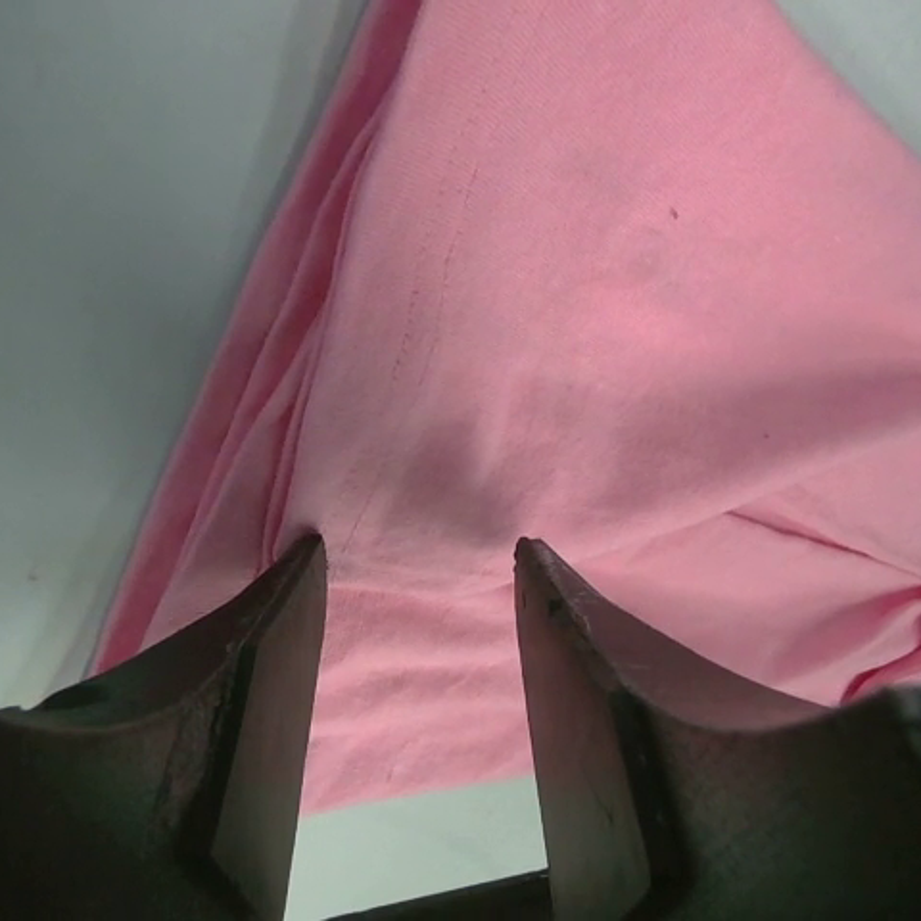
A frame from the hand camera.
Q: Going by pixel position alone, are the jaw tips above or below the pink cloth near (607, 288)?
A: below
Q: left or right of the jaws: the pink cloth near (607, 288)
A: right
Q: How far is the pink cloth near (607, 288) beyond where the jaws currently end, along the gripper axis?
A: 0.048 meters
